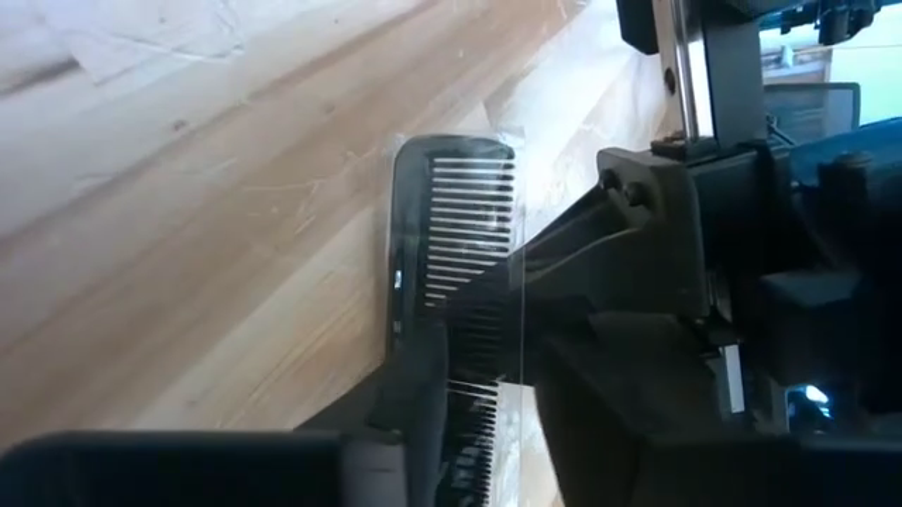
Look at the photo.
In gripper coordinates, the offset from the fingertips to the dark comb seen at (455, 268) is 0.4 in left, 0.6 in up and 0.2 in forward.
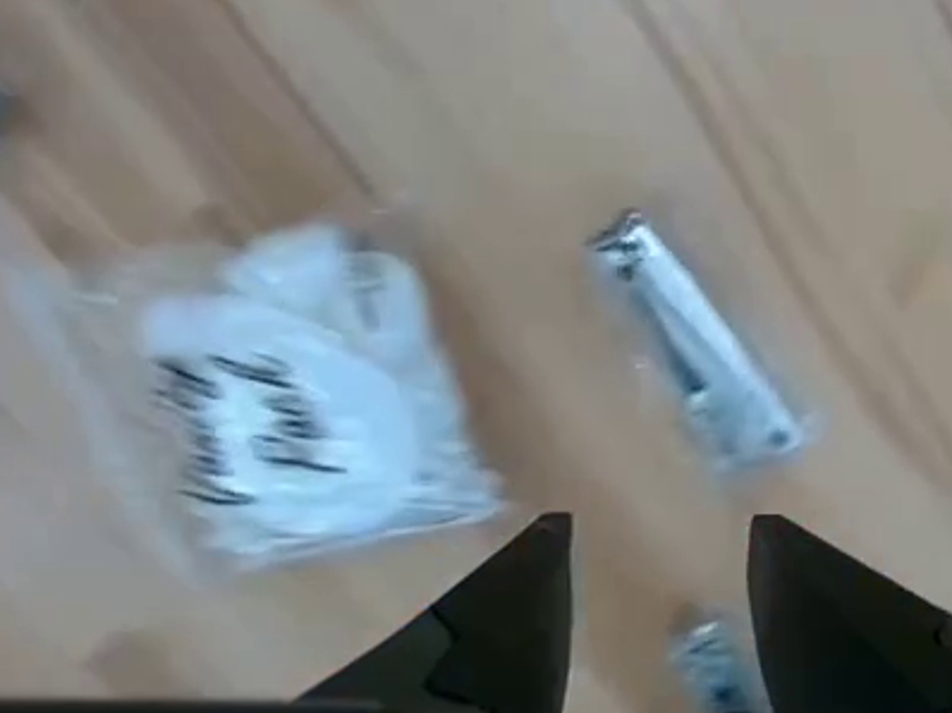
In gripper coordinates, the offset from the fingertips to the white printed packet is 3.5 in left, 0.0 in up and 3.2 in forward.
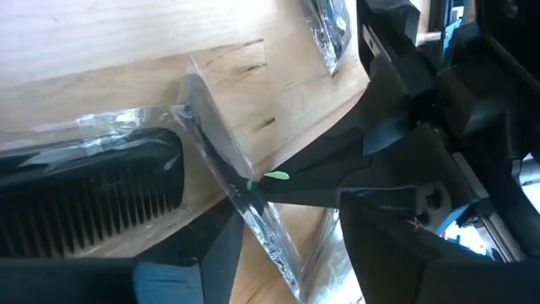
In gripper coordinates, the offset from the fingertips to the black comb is 2.2 in left, 1.0 in up and 1.5 in back.
